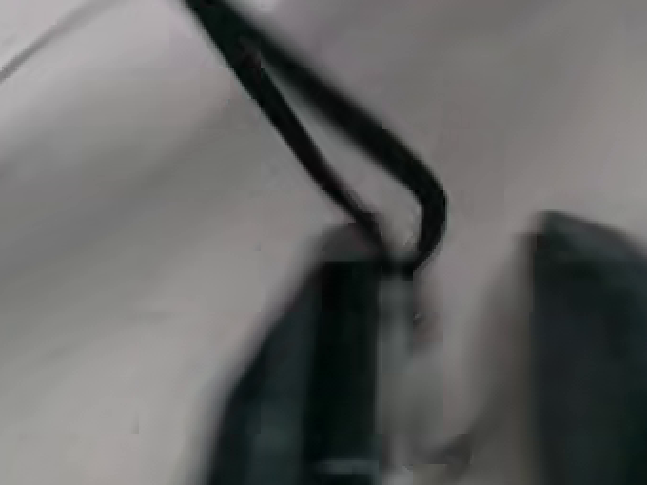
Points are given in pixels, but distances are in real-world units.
Prompt: What's the distance between the spot at (x=147, y=328) and the spot at (x=33, y=90)? Reply in plain English.
Response: Approximately 4.0 inches.

Prompt: What distance is the spot at (x=271, y=387) from the camera at? Reply in plain English.
Response: 2.8 inches from the camera.

Prompt: I need to know if the spot at (x=77, y=231) is closer than 3 inches to the camera. Return a boolean.
Response: False

Prompt: Need to know the nearer one: the spot at (x=147, y=328) or the spot at (x=613, y=314). Reply in plain English.
Response: The spot at (x=613, y=314) is the nearer one.

Prompt: What depth would a depth sensor at the camera report for the spot at (x=623, y=373)? Reply in plain English.
Response: 2.6 inches or so.

Prompt: What's the camera depth reading for the spot at (x=160, y=261)? Reply in plain English.
Response: 5.7 inches or so.

Prompt: Using depth, how far is the spot at (x=160, y=261) from the spot at (x=77, y=231)? Reply in plain English.
Response: 1.1 inches or so.

Prompt: Tell me the distance between the spot at (x=271, y=387) and the spot at (x=623, y=373). Reply in plain English.
Response: About 1.2 inches apart.

